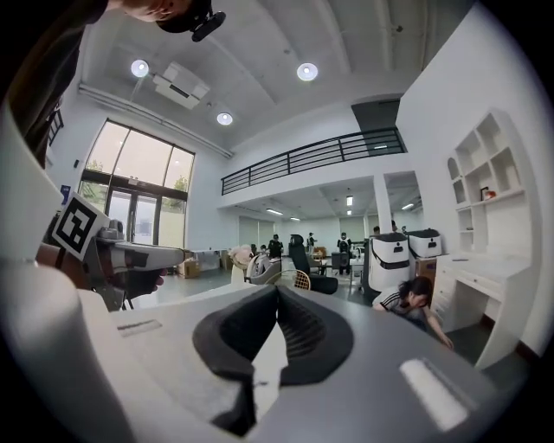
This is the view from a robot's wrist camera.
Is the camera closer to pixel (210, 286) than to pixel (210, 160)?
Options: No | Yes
Yes
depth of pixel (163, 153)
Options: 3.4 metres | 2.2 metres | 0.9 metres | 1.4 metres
3.4 metres
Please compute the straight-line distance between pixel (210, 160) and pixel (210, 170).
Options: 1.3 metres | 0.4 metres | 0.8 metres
0.4 metres
